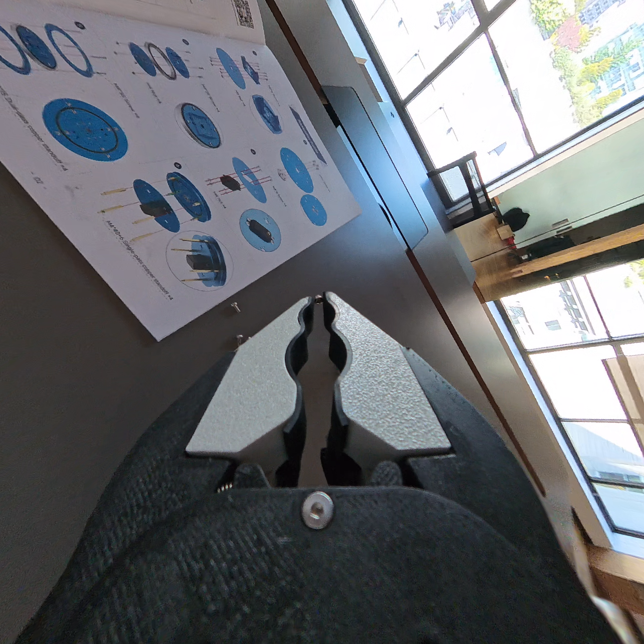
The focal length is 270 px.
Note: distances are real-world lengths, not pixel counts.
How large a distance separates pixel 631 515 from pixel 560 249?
4.709 metres

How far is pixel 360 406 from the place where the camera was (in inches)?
2.95

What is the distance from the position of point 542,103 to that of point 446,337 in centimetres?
323.2

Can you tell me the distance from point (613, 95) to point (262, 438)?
359.8 cm

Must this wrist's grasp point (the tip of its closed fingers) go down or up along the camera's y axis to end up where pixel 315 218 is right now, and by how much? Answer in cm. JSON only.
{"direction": "up", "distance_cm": 9.7}

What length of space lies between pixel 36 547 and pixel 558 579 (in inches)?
7.31

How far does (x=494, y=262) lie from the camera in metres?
2.600

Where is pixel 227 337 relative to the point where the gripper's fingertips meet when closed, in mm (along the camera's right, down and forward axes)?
(-66, 25, 41)

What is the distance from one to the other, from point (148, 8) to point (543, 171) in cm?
278.3

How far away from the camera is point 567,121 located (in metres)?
2.333

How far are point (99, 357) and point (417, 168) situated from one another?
1.989 metres

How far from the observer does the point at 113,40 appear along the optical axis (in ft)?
0.623

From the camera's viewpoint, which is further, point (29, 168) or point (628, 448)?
point (628, 448)

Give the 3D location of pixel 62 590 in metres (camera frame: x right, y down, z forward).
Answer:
(-0.042, 0.044, 0.044)

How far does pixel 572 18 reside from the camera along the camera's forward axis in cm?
203.9

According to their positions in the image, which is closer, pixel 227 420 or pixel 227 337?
pixel 227 420

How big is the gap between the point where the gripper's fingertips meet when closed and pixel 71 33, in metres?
0.235

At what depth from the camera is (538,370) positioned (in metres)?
3.625

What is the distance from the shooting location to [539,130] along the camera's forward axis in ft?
8.053

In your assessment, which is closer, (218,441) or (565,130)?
(218,441)

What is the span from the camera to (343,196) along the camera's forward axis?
33.1 cm

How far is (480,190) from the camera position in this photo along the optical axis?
5.683 feet

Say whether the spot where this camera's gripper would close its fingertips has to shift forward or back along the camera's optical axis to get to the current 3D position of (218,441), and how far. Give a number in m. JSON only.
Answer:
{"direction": "back", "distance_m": 0.087}

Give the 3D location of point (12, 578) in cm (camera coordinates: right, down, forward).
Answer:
(-12.7, 10.5, 11.1)

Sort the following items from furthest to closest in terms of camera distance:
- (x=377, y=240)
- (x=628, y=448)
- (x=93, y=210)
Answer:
1. (x=628, y=448)
2. (x=377, y=240)
3. (x=93, y=210)

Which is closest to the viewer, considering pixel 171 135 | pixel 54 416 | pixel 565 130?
pixel 54 416

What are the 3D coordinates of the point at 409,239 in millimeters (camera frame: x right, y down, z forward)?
(136, -128, 420)
